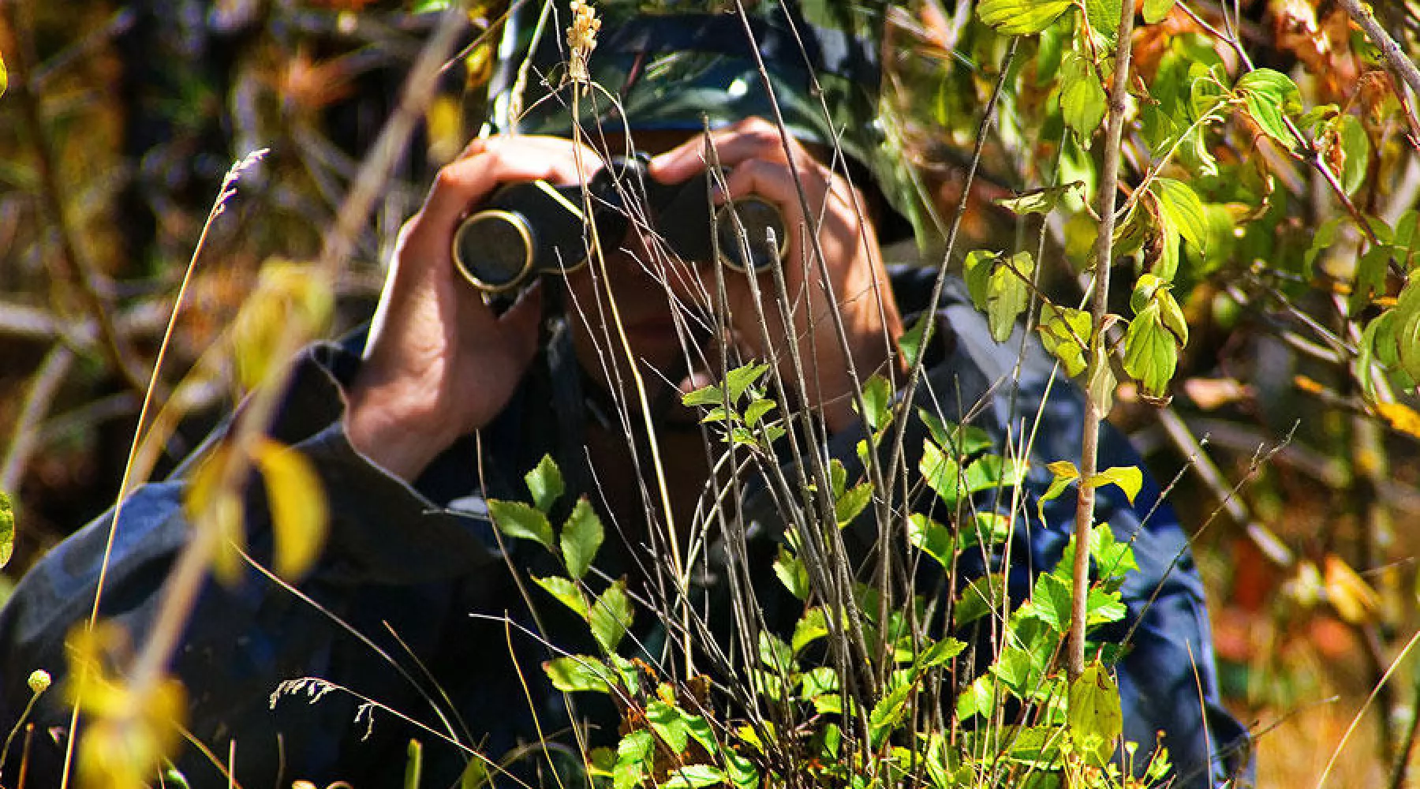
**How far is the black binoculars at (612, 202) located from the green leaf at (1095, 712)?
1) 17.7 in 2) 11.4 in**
1

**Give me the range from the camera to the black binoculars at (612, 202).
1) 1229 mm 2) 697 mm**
1

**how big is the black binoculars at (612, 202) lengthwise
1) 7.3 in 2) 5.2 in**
1

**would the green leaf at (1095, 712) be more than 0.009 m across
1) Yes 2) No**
1

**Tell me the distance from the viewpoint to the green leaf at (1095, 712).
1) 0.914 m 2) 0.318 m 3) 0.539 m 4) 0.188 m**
1

